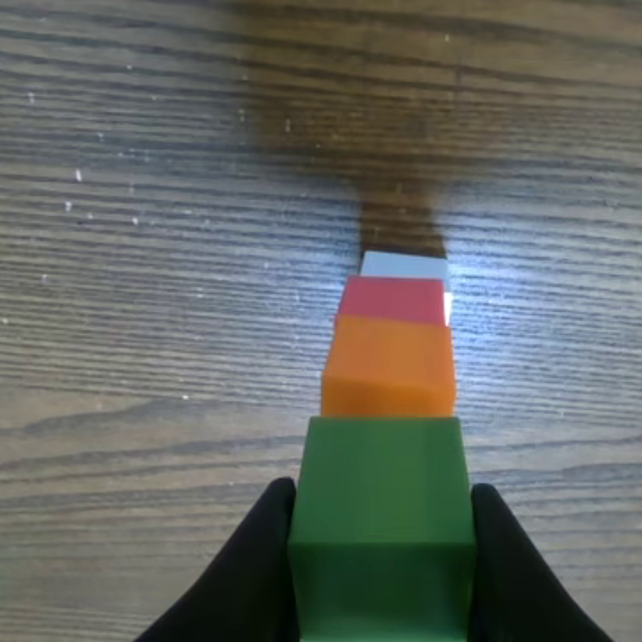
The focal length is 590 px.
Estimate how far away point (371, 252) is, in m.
0.181
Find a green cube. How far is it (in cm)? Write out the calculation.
Location: (382, 534)
Edge pixels: (291, 529), (473, 529)
Span in the image = 473 − 291 = 182 px
Real span ≈ 2.6 cm
Depth = focal length × real span / span in the image = 590 × 2.6 / 182 = 8.4 cm
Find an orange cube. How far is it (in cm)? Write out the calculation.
Location: (389, 368)
Edge pixels: (327, 366), (453, 366)
Span in the image = 453 − 327 = 126 px
Real span ≈ 2.6 cm
Depth = focal length × real span / span in the image = 590 × 2.6 / 126 = 12.2 cm
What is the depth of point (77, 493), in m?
0.234
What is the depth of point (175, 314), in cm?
19.5
